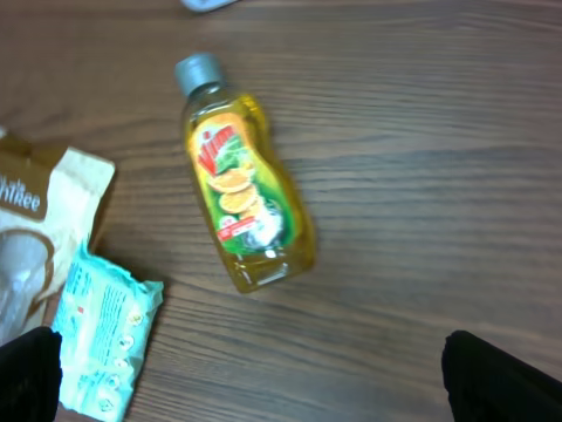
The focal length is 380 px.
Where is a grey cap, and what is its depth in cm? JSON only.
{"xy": [198, 69], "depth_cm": 26.0}
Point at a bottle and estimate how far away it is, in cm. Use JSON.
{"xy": [258, 220], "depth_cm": 23.2}
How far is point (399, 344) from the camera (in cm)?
25.3
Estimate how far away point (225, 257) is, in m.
0.246
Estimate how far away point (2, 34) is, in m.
0.338
